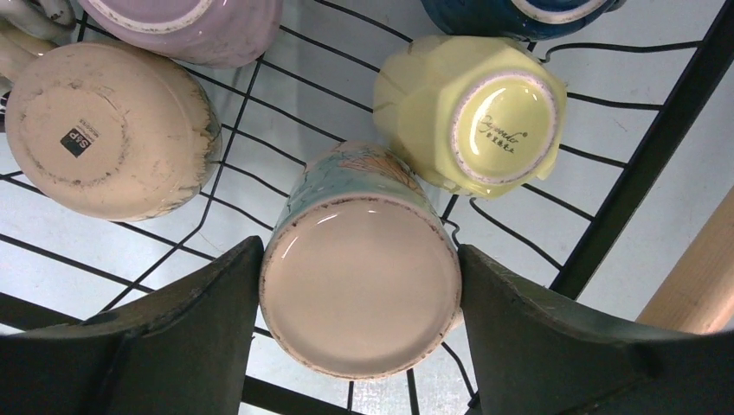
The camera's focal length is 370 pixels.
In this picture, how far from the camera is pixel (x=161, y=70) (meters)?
About 0.194 m from the camera.

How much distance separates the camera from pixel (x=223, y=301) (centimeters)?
About 9.9 cm from the camera.

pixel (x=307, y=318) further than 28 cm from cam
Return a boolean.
false

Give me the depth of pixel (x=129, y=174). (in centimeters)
Looks like 18.4 cm.

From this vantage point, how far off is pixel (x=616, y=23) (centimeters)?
Depth: 27.0 cm.

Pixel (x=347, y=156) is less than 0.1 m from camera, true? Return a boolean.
false

